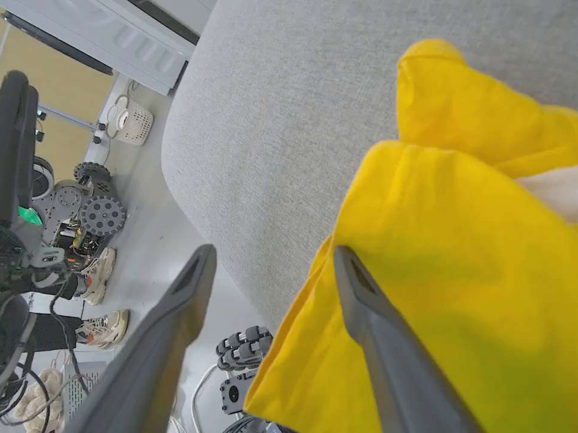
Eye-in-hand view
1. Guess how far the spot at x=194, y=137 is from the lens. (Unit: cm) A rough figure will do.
30cm or so.
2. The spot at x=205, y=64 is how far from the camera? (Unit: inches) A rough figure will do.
Its depth is about 12in.
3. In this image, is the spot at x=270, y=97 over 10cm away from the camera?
Yes
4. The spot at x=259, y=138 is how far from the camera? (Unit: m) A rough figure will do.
The depth is 0.22m.
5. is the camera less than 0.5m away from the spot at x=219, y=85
Yes
